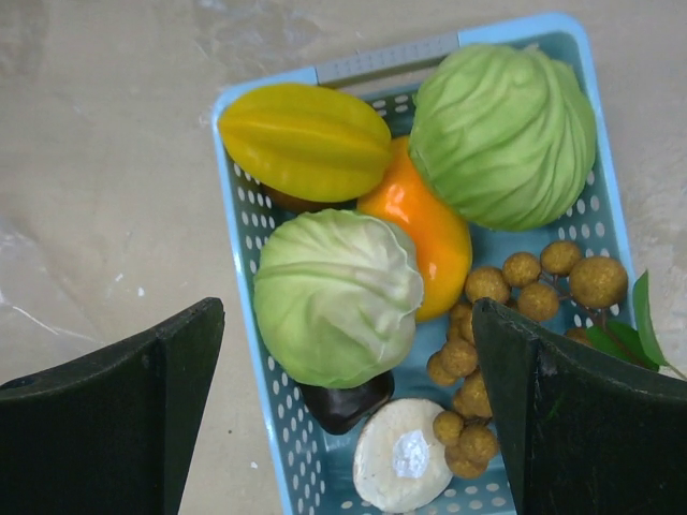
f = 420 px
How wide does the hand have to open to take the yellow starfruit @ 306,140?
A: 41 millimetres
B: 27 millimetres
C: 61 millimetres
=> C
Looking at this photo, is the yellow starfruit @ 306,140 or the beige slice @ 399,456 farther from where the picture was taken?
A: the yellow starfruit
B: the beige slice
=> B
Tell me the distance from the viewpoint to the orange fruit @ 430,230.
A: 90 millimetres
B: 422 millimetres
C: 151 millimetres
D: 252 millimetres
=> D
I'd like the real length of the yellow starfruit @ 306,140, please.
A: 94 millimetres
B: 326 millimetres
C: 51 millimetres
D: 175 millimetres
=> A
